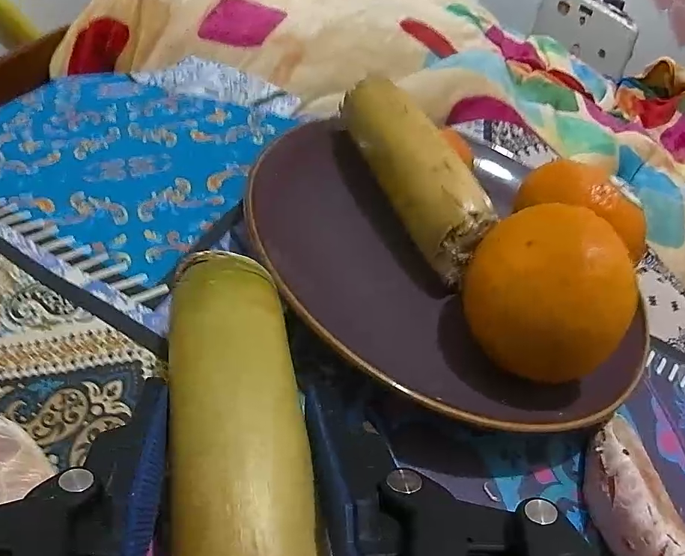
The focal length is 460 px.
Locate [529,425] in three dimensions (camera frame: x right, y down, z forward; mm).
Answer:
(58, 42, 126)

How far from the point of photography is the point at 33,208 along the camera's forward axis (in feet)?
0.558

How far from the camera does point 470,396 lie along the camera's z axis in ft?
0.451

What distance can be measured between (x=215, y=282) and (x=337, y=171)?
11.8cm

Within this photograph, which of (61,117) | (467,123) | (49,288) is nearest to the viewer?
(49,288)

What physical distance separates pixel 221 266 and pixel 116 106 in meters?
0.176

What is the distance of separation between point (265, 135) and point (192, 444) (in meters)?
0.190

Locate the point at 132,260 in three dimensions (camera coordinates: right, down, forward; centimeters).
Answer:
(-7.9, -0.7, 16.3)

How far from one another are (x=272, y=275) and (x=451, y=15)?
68.3 centimetres

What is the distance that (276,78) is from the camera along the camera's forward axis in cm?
42.6

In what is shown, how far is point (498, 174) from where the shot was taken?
0.837ft

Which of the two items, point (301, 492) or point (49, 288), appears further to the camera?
point (49, 288)

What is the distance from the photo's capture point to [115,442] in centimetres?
8.1

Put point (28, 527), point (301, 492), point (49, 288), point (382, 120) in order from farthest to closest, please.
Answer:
1. point (382, 120)
2. point (49, 288)
3. point (301, 492)
4. point (28, 527)

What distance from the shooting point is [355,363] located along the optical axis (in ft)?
0.421

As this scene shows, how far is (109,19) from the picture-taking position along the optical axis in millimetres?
494

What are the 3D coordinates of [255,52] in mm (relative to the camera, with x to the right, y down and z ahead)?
(-81, -235, 437)

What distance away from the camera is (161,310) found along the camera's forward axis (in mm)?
151

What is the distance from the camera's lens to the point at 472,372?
153mm

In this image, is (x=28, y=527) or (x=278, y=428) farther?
(x=278, y=428)

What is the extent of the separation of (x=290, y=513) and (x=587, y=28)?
1.690 metres

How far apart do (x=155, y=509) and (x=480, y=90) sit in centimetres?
41.0

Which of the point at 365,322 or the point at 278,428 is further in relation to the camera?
the point at 365,322
